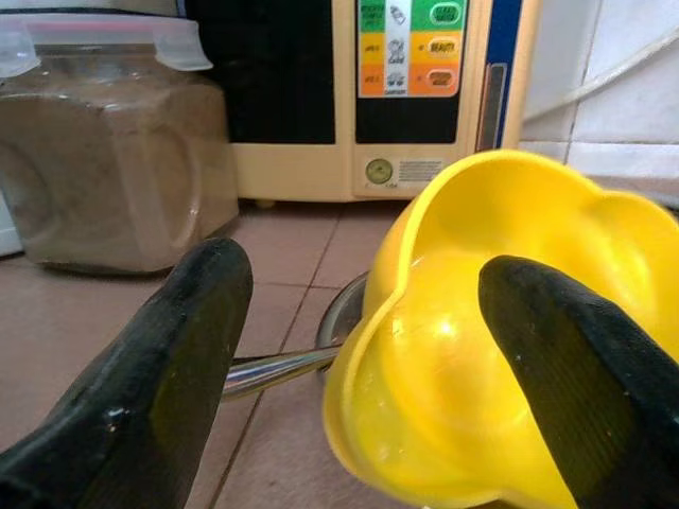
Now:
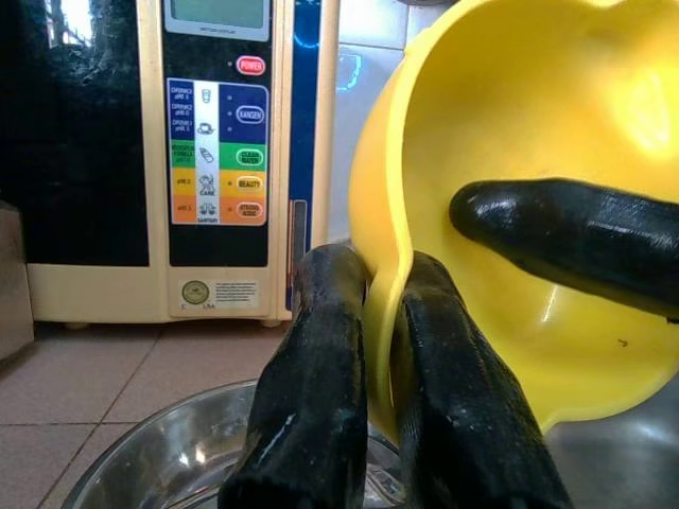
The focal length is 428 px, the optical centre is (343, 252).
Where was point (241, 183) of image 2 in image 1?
[433, 47]
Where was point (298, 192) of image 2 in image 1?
[497, 54]
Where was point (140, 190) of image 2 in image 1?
[328, 60]
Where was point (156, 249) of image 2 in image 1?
[342, 125]
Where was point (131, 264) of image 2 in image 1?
[317, 142]
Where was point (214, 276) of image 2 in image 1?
[399, 154]
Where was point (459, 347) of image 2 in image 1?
on the gripper
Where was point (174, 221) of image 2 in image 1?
[361, 94]
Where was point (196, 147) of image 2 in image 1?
[387, 7]
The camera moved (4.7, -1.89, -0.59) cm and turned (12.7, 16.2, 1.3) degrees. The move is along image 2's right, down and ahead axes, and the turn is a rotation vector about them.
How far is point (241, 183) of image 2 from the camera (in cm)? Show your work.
In image 1: (433, 47)
Lens distortion: small
Corrected for the turn = (433, 47) rotated by (-12.7, -16.2, -1.3) degrees = (305, 156)
Parallax in x = 305 - 241 = 64 px
Pixels from centre = 305 - 343 = -38 px
Depth = (focal length * move right - pixels from centre * move ahead) / parallax = (428 * 4.7 - (-38) * (-0.59)) / 64 = (2011.6 - 22.42) / 64 = 1989.18 / 64 = 31.1 cm
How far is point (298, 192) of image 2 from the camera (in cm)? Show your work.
In image 1: (497, 54)
Lens distortion: small
Corrected for the turn = (497, 54) rotated by (-12.7, -16.2, -1.3) degrees = (361, 166)
Parallax in x = 361 - 298 = 63 px
Pixels from centre = 361 - 343 = 18 px
Depth = (focal length * move right - pixels from centre * move ahead) / parallax = (428 * 4.7 - 18 * (-0.59)) / 63 = (2011.6 - (-10.62)) / 63 = 2022.22 / 63 = 32.1 cm
